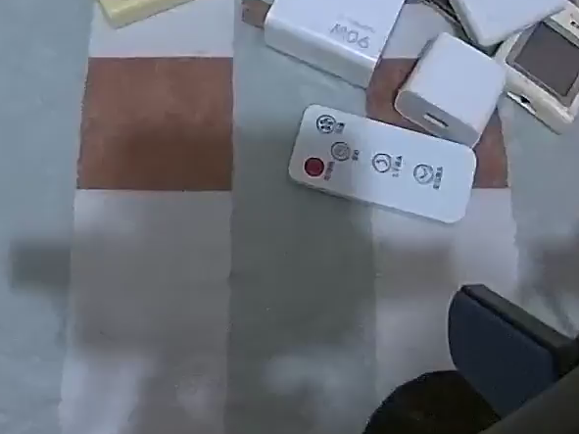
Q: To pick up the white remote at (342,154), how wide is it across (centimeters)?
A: The span of the white remote at (342,154) from edge to edge is 3.8 cm.
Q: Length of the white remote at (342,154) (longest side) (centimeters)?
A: The longest side of the white remote at (342,154) is approximately 8.4 cm.
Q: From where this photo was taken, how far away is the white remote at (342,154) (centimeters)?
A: The range from the camera to the white remote at (342,154) is 32.9 cm.
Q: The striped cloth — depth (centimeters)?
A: The scene depth at the striped cloth is 30.7 cm.
